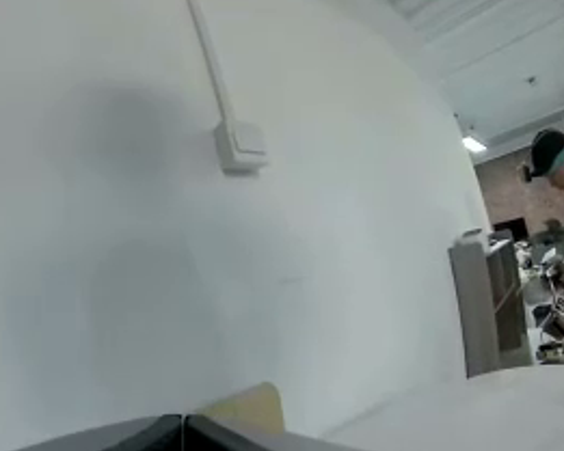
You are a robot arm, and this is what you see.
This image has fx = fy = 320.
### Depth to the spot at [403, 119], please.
127.8 centimetres

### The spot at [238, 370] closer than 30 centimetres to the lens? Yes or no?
no

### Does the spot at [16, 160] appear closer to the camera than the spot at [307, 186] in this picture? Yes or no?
yes

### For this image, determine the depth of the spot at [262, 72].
74.6 centimetres

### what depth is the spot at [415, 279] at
103.3 centimetres

